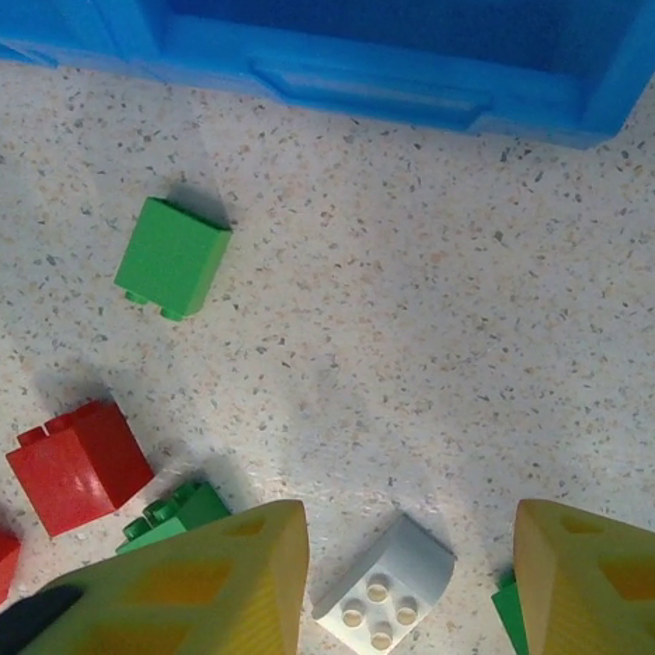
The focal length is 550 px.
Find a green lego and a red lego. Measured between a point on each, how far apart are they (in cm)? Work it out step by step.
Green lego: at (177, 248), depth ≈ 21.4 cm
Red lego: at (83, 466), depth ≈ 21.4 cm
Gap in the image plane ≈ 9.3 cm
Depth gap = 21.4 - 21.4 = 0.0 cm
Total distance = √(gap in the image plane² + depth gap²) = √(9.3² + 0.0²) = 9.3 cm
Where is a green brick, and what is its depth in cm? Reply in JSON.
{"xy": [507, 602], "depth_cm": 23.4}
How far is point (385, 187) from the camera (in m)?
0.22
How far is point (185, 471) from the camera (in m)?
0.25
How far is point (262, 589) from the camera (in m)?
0.07
